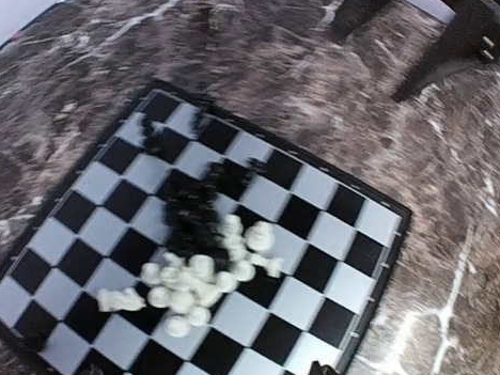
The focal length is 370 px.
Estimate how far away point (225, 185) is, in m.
0.304
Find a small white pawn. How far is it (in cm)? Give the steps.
Position in the image: (261, 234)
Edge pixels: (260, 221), (260, 252)
Size in the image = 252 − 221 = 31 px
True size ≈ 2.4 cm
Distance = focal length × true size ÷ size in the image = 370 × 2.4 ÷ 31 = 28.6 cm
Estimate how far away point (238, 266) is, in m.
0.267
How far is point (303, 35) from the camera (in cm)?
40.6
